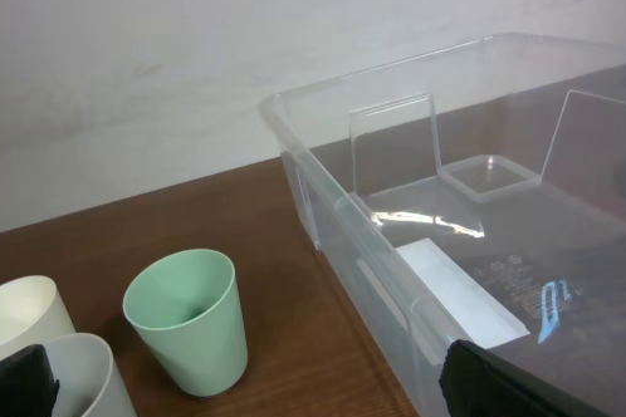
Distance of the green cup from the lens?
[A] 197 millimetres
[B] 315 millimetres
B
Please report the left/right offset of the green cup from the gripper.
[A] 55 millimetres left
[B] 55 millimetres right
A
